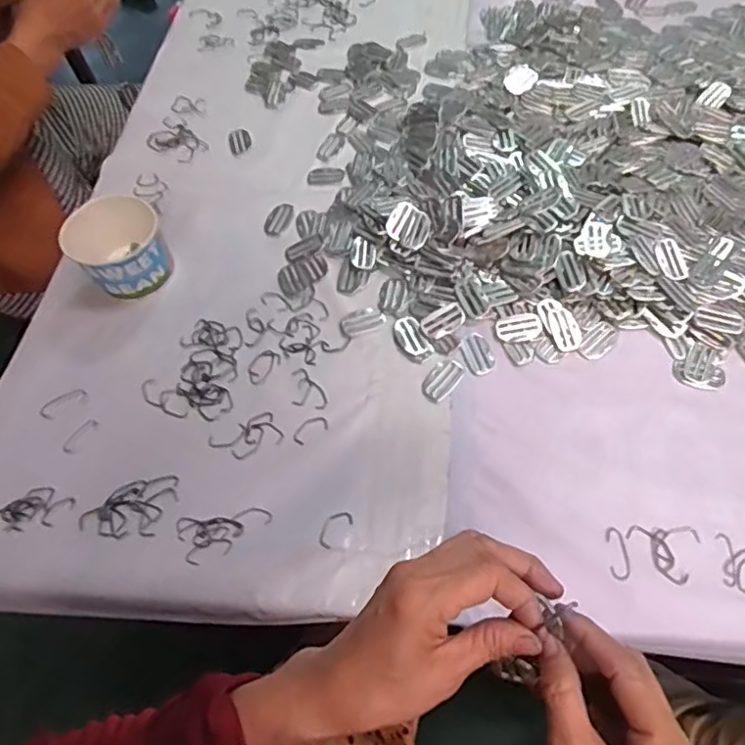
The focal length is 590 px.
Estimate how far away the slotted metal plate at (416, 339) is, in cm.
59.8
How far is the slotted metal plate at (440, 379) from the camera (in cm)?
57.3
